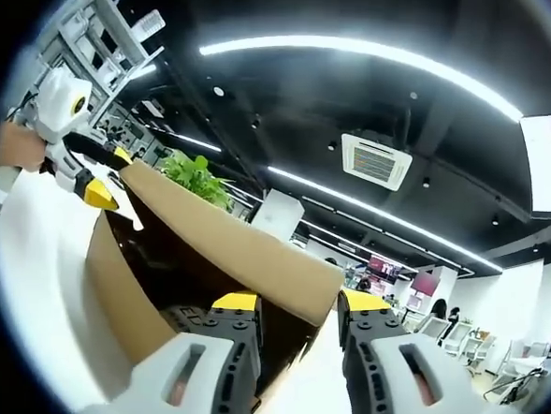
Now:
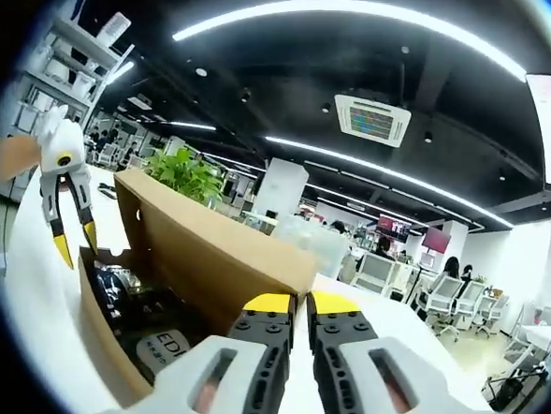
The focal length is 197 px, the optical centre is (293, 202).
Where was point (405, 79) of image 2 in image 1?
[410, 123]
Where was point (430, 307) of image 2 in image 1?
hidden
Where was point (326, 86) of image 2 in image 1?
[334, 124]
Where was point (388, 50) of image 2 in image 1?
[398, 94]
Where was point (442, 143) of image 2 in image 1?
[439, 189]
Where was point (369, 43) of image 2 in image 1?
[380, 87]
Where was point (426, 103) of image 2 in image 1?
[427, 148]
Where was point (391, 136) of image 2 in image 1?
[391, 179]
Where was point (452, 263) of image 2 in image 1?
[439, 305]
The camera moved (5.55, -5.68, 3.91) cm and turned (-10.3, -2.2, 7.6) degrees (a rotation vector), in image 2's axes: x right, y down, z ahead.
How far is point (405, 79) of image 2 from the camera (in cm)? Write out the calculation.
In image 1: (410, 123)
Lens distortion: too large to triangulate
Depth ~ 152.2 cm
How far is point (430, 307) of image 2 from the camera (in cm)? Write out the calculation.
In image 1: hidden, so can't triangulate
Depth ~ 190.3 cm
